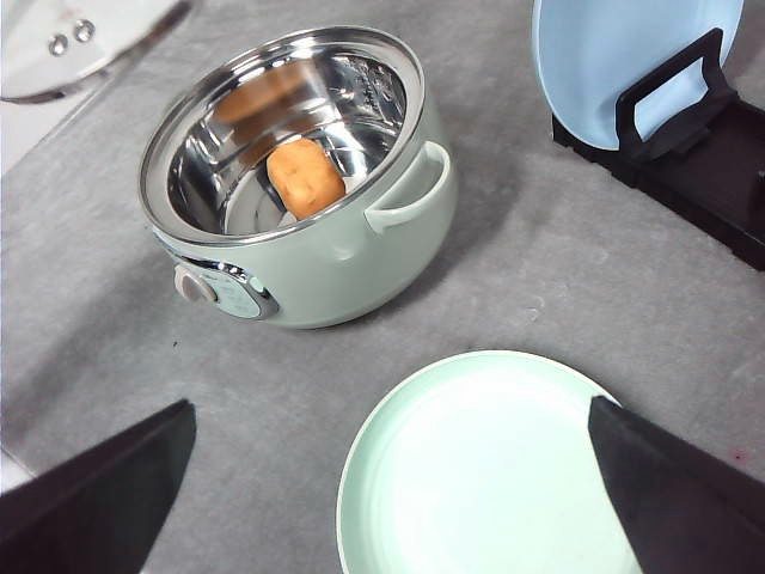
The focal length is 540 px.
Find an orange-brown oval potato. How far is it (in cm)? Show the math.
Pixel: (307, 178)
Edges: (277, 191), (330, 160)
Size in the image = √((330 − 277)² + (191 − 160)²) = 61 px
Physical size ≈ 5.0 cm
Distance = focal length × physical size / size in the image = 540 × 5.0 / 61 = 44.3 cm
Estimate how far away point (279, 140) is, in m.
0.52
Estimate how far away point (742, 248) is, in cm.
38.9
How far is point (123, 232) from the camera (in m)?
0.62
